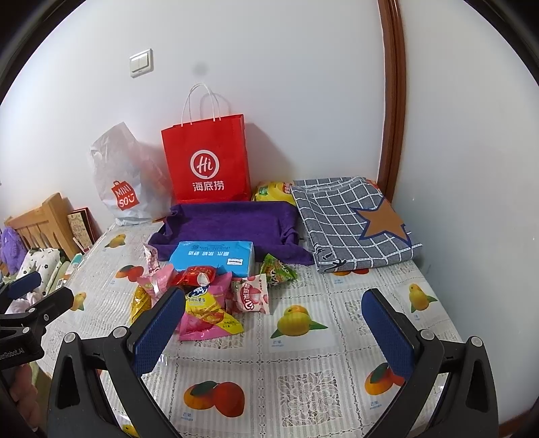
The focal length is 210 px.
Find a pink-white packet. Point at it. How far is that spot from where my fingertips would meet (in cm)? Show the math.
Where the fingertips would meet: pixel (275, 286), depth ≈ 12.9 cm
Pink-white packet: pixel (253, 296), depth ≈ 32.2 cm
Ahead = object depth − fingertip depth = 32.2 − 12.9 = 19.3 cm
Right of the fingertips ≈ -3.3 cm
Down from the fingertips ≈ 7.2 cm
Distance = √(ahead² + right² + down²) = √(19.3² + (-3.3)² + 7.2²) = 20.9 cm
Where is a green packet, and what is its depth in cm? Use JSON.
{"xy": [277, 271], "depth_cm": 35.7}
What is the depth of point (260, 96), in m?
0.52
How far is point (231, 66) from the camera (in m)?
0.46
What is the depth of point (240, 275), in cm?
32.5
